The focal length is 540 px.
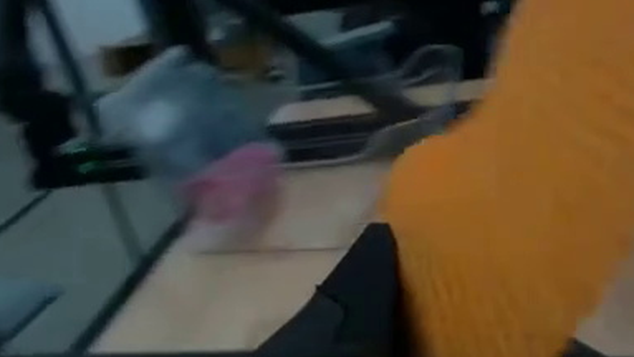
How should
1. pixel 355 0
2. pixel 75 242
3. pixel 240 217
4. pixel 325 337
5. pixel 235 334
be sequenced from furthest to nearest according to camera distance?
pixel 75 242, pixel 355 0, pixel 240 217, pixel 235 334, pixel 325 337

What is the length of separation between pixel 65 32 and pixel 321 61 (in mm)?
2548

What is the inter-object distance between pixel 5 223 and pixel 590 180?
2.747 metres

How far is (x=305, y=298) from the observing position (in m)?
0.381

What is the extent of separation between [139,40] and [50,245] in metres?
1.035

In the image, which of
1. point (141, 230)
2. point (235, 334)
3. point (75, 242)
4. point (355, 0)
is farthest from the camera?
point (75, 242)

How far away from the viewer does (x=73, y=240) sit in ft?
6.930

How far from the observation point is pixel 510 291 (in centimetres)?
7.0

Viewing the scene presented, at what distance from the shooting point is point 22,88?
2.016ft

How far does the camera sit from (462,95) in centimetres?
60.4

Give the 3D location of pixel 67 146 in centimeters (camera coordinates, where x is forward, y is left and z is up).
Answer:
(67.1, 30.6, 4.0)

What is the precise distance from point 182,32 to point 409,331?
0.503 metres

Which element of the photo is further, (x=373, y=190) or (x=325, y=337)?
(x=373, y=190)

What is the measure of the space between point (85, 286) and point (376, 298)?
1.469 ft

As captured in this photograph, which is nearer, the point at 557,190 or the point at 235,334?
the point at 557,190

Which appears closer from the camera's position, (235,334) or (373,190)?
(235,334)

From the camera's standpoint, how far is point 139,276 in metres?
0.456

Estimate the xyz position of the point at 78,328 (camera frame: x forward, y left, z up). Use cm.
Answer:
(41.4, 17.8, -11.2)

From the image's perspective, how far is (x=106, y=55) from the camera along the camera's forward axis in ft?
8.580

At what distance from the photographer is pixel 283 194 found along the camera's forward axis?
0.523 meters

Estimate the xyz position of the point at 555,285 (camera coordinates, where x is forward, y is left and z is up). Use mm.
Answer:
(67, -30, -13)

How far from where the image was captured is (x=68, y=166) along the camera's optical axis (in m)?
0.669

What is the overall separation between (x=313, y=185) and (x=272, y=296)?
0.155m
